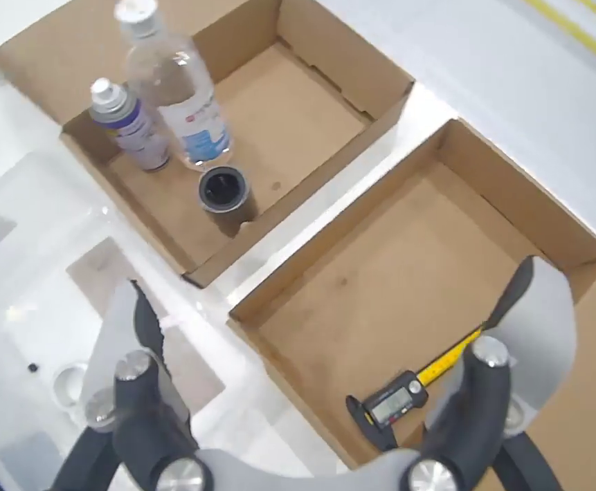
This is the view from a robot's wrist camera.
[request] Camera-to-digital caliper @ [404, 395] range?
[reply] 31.0 cm.
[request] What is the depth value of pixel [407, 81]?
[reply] 35.9 cm.
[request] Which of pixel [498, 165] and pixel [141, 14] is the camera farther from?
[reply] Pixel [498, 165].
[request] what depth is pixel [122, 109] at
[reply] 31.6 cm.
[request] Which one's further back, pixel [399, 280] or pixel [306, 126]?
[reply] Pixel [306, 126].
